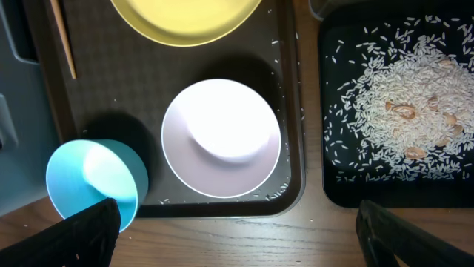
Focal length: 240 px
The horizontal direction the yellow plate at pixel (176,22) must move in the image to reach the light blue bowl at pixel (75,195) is left.
Left/right direction to push the white bowl at pixel (221,136) to the black tray at pixel (135,71): left.
the on-screen vertical direction for getting the white bowl at pixel (221,136) to the light blue bowl at pixel (75,195) is down
best vertical move in the frame to get closer to the black tray at pixel (135,71): up
Vertical direction of the yellow plate at pixel (176,22) from the light blue bowl at pixel (75,195) in the frame: up
